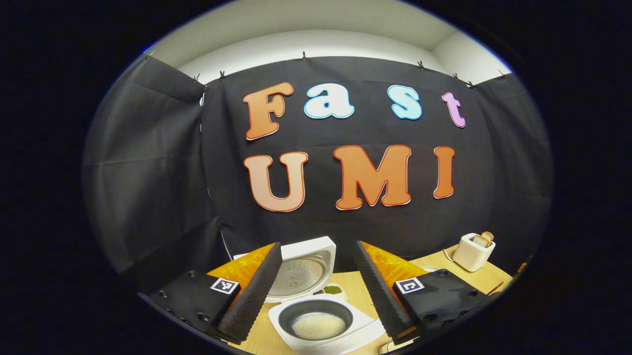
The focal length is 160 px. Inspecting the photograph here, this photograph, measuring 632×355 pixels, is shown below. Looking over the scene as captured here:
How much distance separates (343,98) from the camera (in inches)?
25.55

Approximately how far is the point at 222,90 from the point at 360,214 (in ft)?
3.657

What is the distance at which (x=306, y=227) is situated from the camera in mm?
684

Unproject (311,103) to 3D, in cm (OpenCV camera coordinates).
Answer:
(-2.8, -40.2, 66.5)

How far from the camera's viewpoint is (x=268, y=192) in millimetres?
697

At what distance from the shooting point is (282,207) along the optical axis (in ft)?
2.273

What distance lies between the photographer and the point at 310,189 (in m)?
0.674

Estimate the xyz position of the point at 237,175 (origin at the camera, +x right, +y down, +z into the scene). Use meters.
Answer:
(-0.406, -0.019, 0.735)

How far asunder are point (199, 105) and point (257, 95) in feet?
1.344

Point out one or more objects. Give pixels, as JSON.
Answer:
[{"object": "open rice cooker", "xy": [316, 323]}]

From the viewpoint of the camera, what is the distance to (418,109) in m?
0.608

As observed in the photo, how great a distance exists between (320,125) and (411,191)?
0.532 meters

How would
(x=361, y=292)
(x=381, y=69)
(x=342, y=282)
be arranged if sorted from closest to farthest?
(x=361, y=292), (x=342, y=282), (x=381, y=69)

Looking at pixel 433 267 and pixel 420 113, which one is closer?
pixel 433 267

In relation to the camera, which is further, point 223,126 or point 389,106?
point 223,126

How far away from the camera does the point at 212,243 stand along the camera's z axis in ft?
2.192

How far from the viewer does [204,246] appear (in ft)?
1.965

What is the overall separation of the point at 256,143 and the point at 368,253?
2.359 feet
